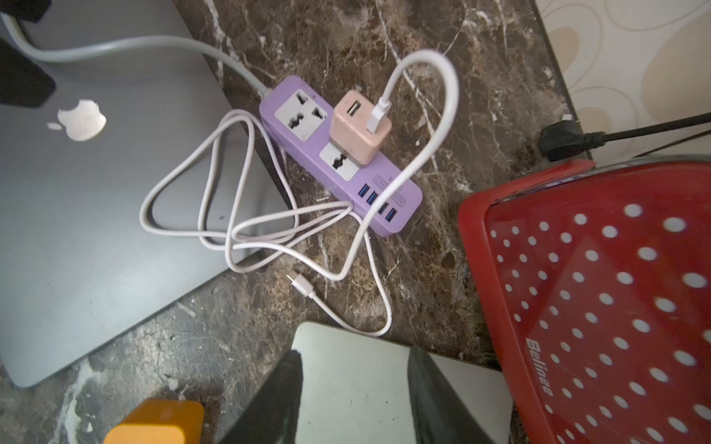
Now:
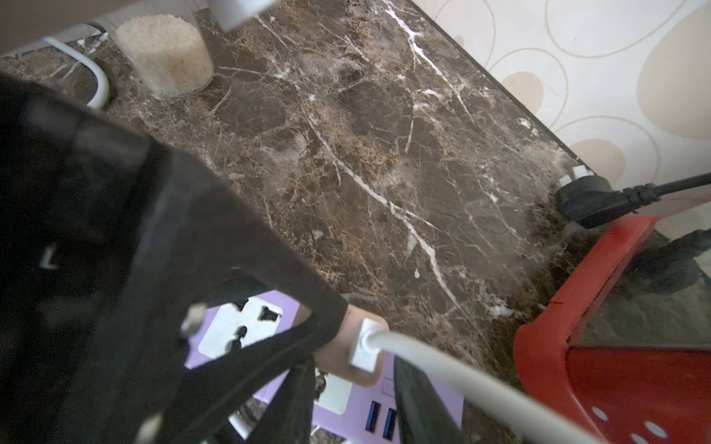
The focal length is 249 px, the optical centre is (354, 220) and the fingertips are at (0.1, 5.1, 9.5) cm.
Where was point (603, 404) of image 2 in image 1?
[499, 227]
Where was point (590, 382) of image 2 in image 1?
[498, 218]
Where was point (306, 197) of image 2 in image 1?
[357, 59]
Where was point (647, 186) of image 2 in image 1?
[599, 133]
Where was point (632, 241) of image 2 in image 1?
[571, 170]
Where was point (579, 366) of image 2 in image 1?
[496, 211]
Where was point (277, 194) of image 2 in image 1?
[336, 48]
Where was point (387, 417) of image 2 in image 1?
[371, 194]
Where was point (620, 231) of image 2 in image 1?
[569, 164]
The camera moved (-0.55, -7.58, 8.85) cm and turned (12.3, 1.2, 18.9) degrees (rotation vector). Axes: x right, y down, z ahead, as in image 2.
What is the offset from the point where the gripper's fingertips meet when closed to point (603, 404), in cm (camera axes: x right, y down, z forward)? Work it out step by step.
Match in image 1: (499, 227)
Lens distortion: small
Without the rotation = (499, 227) rotated by (-12.3, -1.2, -18.9) degrees = (497, 233)
Disparity in y = 233 - 404 = -171 px
Pixels from centre = 233 - 220 = 13 px
Depth = (focal length * move down - pixels from centre * move ahead) / disparity = (249 * (-7.58) - 13 * 8.85) / (-171) = (-1887.42 - 115.05) / (-171) = -2002.47 / (-171) = 11.7 cm
Right of the camera: about 11.8 cm
Down from the camera: about 8.1 cm
From the fingertips = (right, down, depth) - fingertips = (11.8, 8.1, 11.7) - (0.1, 5.1, 9.5) = (11.7, 3.0, 2.2) cm
Between the fingers? no
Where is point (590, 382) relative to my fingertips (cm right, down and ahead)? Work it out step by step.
Match in image 1: (498, 218)
Lens distortion: small
Without the rotation = (498, 218) rotated by (-12.3, -1.2, -18.9) degrees = (492, 225)
Disparity in y = 225 - 382 = -157 px
Pixels from centre = 225 - 220 = 5 px
Depth = (focal length * move down - pixels from centre * move ahead) / disparity = (249 * (-7.58) - 5 * 8.85) / (-157) = (-1887.42 - 44.25) / (-157) = -1931.67 / (-157) = 12.3 cm
Right of the camera: about 11.7 cm
Down from the camera: about 7.5 cm
From the fingertips = (right, down, depth) - fingertips = (11.7, 7.5, 12.3) - (0.1, 5.1, 9.5) = (11.6, 2.4, 2.8) cm
Between the fingers? no
